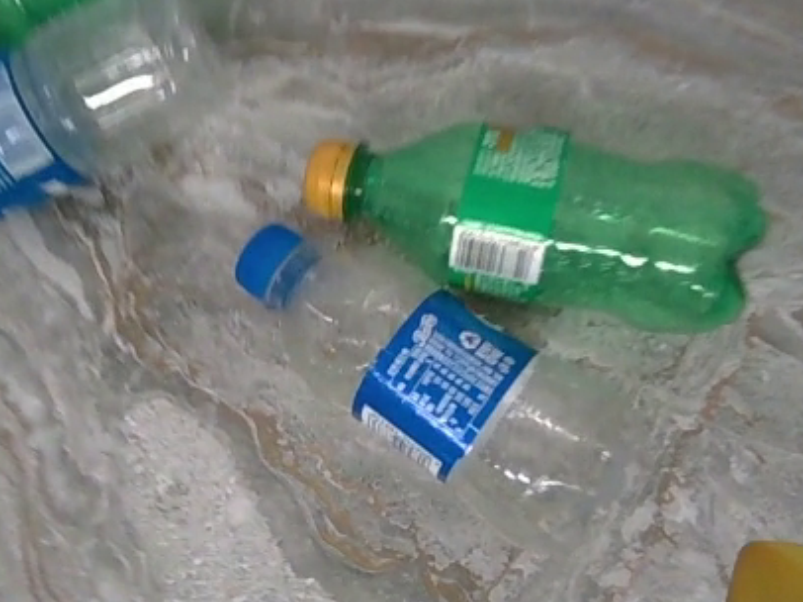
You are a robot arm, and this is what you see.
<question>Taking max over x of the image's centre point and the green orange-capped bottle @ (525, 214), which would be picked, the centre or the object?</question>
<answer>the object</answer>
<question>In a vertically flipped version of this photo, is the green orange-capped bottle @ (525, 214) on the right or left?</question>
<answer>right</answer>
